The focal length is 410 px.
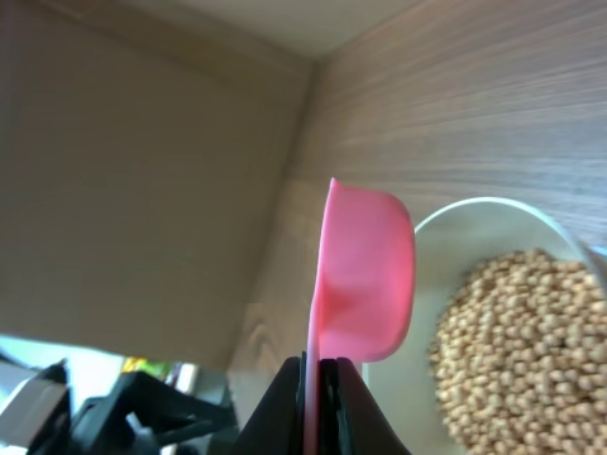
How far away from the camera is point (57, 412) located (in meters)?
0.229

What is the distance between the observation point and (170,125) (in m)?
0.876

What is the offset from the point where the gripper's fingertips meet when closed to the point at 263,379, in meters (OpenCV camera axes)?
(-0.077, 0.252, 0.678)

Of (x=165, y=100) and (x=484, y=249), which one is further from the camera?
(x=165, y=100)

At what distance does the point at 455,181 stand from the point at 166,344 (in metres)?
0.820

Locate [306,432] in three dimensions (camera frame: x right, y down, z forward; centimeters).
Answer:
(0.1, 3.6, 7.1)

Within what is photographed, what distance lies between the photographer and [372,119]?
0.587m

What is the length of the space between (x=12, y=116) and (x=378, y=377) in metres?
0.881

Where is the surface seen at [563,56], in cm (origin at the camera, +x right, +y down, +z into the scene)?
(19.9, -13.1, 30.3)

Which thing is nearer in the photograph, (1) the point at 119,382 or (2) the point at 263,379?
(1) the point at 119,382

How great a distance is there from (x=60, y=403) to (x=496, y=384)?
24.1cm

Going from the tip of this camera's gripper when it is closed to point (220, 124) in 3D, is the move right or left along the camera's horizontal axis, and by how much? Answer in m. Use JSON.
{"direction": "left", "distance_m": 0.182}

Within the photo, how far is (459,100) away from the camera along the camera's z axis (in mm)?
410

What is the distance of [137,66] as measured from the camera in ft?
2.754

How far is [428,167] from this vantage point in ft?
1.421

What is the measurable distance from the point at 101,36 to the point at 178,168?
0.959 feet

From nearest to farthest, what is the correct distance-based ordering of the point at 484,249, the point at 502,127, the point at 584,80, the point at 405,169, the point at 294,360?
the point at 294,360 < the point at 484,249 < the point at 584,80 < the point at 502,127 < the point at 405,169

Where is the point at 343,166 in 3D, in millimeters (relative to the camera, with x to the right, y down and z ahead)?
(64, -97, 646)

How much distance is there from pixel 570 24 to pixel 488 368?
0.265 meters

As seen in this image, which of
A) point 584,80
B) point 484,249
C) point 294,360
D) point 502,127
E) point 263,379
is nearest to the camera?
point 294,360

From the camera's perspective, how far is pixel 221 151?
35.83 inches

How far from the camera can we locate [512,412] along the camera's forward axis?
0.705 feet

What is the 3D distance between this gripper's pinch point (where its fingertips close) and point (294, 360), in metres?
0.010

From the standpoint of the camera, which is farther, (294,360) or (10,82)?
(10,82)

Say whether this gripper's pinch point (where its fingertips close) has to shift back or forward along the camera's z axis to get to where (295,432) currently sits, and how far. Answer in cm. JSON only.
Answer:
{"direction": "back", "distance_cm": 3.0}

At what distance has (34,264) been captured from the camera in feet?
2.882

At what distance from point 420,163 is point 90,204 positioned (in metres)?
0.716
